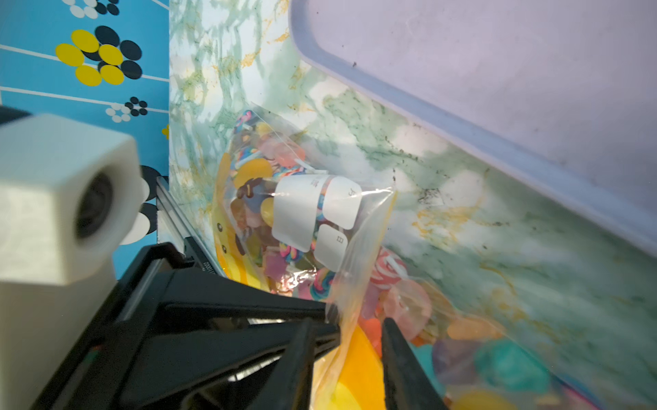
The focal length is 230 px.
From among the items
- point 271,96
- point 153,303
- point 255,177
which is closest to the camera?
point 153,303

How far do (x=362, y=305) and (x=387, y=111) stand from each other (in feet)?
0.334

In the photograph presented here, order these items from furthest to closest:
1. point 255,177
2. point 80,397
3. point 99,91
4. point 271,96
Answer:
point 99,91, point 271,96, point 255,177, point 80,397

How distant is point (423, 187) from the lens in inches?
4.84

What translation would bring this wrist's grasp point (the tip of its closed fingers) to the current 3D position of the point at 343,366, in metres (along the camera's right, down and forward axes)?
(0.000, 0.029, 0.023)

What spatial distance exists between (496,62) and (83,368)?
7.53 inches

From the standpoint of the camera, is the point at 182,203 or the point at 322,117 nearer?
the point at 322,117

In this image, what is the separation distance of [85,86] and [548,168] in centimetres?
59.2

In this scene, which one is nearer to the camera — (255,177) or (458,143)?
(458,143)

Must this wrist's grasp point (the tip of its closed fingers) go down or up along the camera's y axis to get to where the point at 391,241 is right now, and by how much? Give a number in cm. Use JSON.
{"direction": "up", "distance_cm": 2.8}

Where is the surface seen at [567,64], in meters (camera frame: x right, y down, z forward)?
(0.082, -0.047, 0.083)

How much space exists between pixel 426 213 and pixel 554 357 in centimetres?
7.4

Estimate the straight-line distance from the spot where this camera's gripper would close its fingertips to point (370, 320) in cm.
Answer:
2.5

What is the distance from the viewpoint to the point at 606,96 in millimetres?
78

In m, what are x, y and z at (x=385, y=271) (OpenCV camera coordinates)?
(0.024, 0.036, 0.123)

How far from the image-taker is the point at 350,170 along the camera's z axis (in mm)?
154

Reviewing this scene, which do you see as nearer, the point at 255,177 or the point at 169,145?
the point at 255,177

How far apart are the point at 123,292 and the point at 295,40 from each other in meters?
0.173

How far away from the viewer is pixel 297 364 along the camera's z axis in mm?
69

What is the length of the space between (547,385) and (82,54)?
2.009ft

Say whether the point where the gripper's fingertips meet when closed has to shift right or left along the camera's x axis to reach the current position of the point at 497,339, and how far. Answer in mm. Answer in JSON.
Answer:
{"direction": "right", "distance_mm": 61}

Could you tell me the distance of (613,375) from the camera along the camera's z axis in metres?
0.084

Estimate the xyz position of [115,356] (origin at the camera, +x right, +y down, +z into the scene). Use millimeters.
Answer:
(-82, 53, 84)

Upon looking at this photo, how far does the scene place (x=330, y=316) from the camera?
12.1 cm

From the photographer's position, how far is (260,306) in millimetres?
111

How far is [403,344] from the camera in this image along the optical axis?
7.8 centimetres

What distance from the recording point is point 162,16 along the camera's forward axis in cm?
40.2
